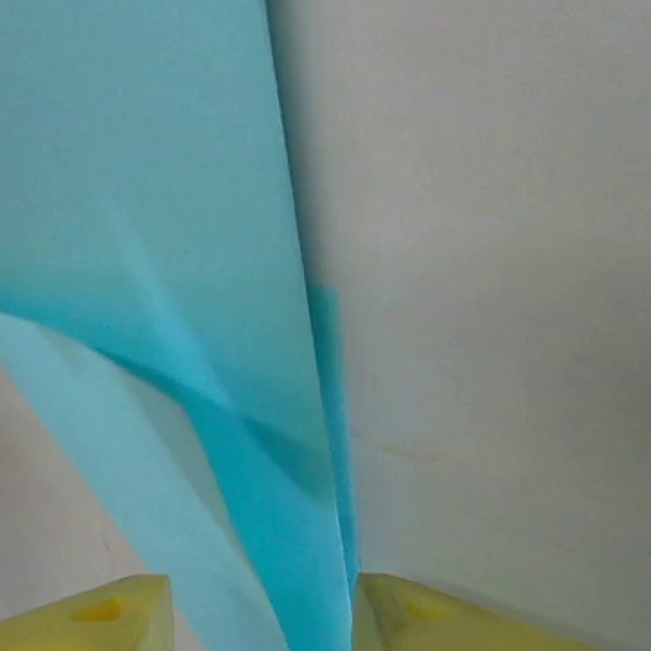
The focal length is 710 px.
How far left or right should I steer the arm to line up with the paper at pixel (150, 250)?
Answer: Left 0.018 m.
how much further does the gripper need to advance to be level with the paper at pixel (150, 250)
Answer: ~0.040 m.
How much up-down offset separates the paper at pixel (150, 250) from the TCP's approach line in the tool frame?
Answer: Up 0.036 m.
